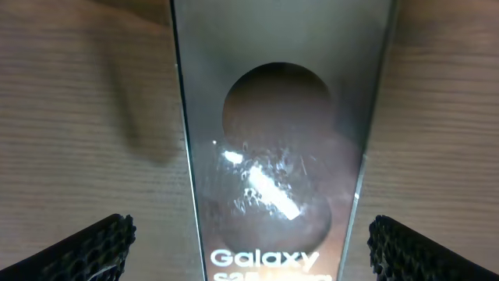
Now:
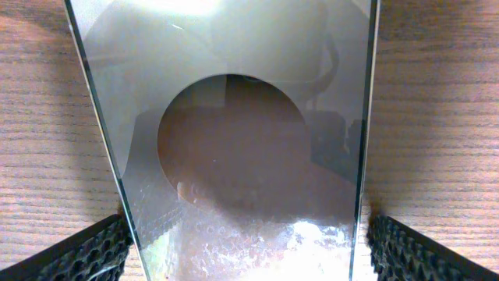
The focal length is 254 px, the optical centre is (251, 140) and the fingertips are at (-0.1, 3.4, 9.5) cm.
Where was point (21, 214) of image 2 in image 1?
[96, 163]
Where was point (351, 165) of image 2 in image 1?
[357, 135]
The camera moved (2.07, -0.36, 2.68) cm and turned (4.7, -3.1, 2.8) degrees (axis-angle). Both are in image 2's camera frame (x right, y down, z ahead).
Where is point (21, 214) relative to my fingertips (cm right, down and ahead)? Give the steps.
Same point in image 1: (96, 163)
Lens distortion: small
Without the rotation = (96, 163) rotated by (-4.7, 3.1, -2.8) degrees = (114, 190)
Parallax in x = 114 - 21 = 93 px
Pixels from centre = 114 - 251 = -137 px
Depth = (focal length * move right - pixels from centre * move ahead) / parallax = (254 * 2.07 - (-137) * 2.68) / 93 = (525.78 - (-367.16)) / 93 = 892.94 / 93 = 9.6 cm
Right of the camera = (x - centre x) * depth / focal length = (21 - 251) * 9.6 / 254 = -8.7 cm
Down from the camera = (y - centre y) * depth / focal length = (214 - 140) * 9.6 / 254 = 2.8 cm
Offset = (right, down, depth) - fingertips = (-8.7, 2.8, 9.6) - (-0.1, 3.4, 9.5) = (-8.6, -0.6, 0.1) cm
Would the fingertips close on that exact spot? no
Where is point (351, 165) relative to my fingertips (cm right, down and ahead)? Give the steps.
Same point in image 1: (357, 135)
Lens distortion: small
Without the rotation = (357, 135) rotated by (-4.7, 3.1, -2.8) degrees = (374, 150)
Parallax in x = 374 - 351 = 23 px
Pixels from centre = 374 - 251 = 123 px
Depth = (focal length * move right - pixels from centre * move ahead) / parallax = (254 * 2.07 - 123 * 2.68) / 23 = (525.78 - 329.64) / 23 = 196.14 / 23 = 8.5 cm
Right of the camera = (x - centre x) * depth / focal length = (351 - 251) * 8.5 / 254 = 3.3 cm
Down from the camera = (y - centre y) * depth / focal length = (165 - 140) * 8.5 / 254 = 0.8 cm
Offset = (right, down, depth) - fingertips = (3.3, 0.8, 8.5) - (-0.1, 3.4, 9.5) = (3.4, -2.6, -1.0) cm
Would the fingertips close on that exact spot? no
